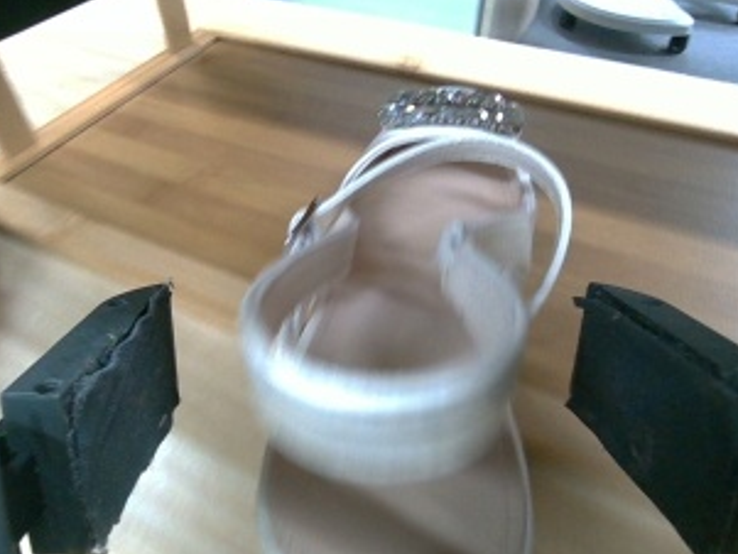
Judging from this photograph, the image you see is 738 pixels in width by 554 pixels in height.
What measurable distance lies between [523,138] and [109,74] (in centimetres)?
27.2

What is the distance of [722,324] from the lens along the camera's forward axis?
0.203 m

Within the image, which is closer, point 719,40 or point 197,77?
point 197,77

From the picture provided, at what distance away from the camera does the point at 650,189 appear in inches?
10.06

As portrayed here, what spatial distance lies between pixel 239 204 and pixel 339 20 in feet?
0.713

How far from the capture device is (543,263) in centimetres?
22.4

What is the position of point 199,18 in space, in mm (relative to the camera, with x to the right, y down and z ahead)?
(-129, -197, 396)

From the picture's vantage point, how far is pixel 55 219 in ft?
0.762

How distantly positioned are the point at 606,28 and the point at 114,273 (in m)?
1.916

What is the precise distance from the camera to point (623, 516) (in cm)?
15.8

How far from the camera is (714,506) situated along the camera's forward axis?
7.0 centimetres

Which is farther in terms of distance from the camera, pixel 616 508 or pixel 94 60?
pixel 94 60

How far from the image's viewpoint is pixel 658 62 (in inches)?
61.82

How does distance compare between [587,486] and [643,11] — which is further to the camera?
[643,11]

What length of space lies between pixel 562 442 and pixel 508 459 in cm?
2.0

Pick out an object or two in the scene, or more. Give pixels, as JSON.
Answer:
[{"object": "shoe", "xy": [398, 341]}]

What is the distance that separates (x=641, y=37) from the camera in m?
1.684

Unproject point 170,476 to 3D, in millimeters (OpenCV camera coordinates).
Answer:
(-62, 63, 162)
